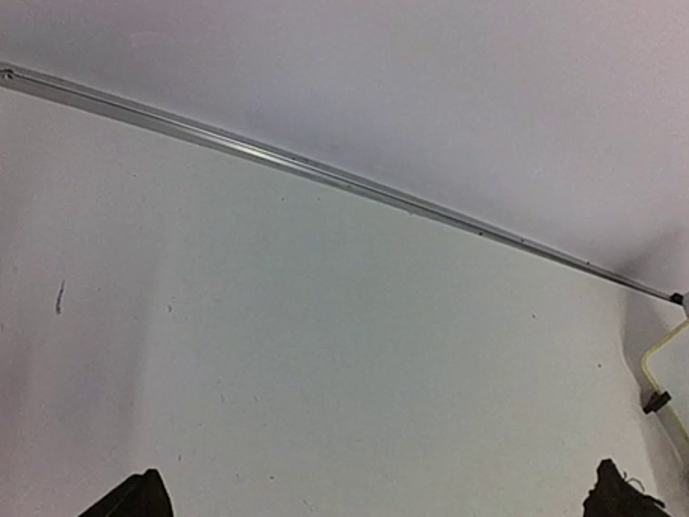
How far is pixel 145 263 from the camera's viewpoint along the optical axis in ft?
1.241

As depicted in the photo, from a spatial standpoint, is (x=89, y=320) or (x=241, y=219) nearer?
(x=89, y=320)

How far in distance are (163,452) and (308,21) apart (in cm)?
36.3

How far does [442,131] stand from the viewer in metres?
0.529

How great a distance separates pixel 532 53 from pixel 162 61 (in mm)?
354

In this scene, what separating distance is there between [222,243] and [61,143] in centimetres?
17.0

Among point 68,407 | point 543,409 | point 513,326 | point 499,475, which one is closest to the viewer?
point 68,407

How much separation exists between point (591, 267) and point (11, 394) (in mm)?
763

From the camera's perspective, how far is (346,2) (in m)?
0.403

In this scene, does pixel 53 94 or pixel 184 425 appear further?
pixel 53 94

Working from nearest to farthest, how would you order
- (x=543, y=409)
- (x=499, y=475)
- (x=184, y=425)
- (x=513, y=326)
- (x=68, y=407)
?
1. (x=68, y=407)
2. (x=184, y=425)
3. (x=499, y=475)
4. (x=543, y=409)
5. (x=513, y=326)

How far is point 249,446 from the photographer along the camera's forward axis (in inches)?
13.41

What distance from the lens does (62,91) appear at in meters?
0.432

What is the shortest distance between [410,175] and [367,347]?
232mm

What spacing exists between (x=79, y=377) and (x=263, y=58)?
1.037ft

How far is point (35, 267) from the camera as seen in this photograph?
12.99 inches

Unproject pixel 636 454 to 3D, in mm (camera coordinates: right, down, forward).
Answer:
(356, 246, 531)

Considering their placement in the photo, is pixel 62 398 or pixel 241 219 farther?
pixel 241 219

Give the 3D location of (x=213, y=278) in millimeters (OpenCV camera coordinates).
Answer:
(-105, 16, 401)

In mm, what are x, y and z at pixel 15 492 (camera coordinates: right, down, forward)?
(-202, 142, 248)

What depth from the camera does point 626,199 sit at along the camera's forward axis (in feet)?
2.035

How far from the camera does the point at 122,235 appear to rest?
380 millimetres

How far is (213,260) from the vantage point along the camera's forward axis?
41.0 cm
